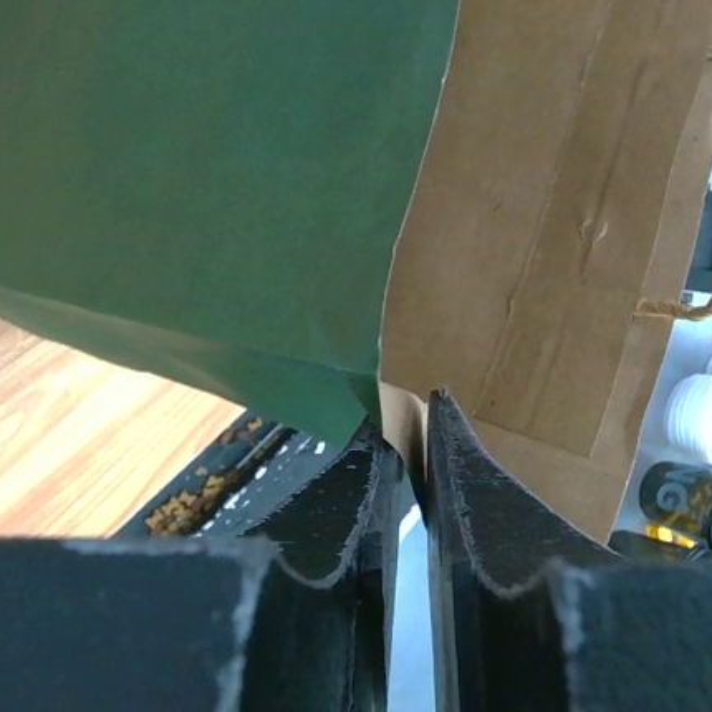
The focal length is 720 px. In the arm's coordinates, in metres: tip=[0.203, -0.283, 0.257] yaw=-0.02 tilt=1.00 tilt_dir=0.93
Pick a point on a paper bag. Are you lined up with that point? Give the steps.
Paper bag: at (308, 186)
Where the gripper would land if lowered vertically: (55, 298)
Offset right in the image ≈ -0.020 m (measured parallel to the ground, though from here the point appears right of the landing spot)
Offset up in the image ≈ 0.044 m
Image right, in the arm's axes = (cos(yaw), sin(yaw)) = (cos(-0.02), sin(-0.02)) = (1.000, -0.020)
Image up, in the arm's axes = (-sin(yaw), cos(yaw)) = (0.020, 1.000)
Move = offset right · image right + offset up · image up = -0.020 · (1.000, -0.020) + 0.044 · (0.020, 1.000) = (-0.019, 0.044) m
Target = tip + move = (0.203, -0.283) + (-0.019, 0.044) = (0.184, -0.239) m
Distance to move = √((-0.019)² + 0.044²) = 0.048 m
Lined up (within 0.02 m)? 0.048 ≥ 0.02, so no
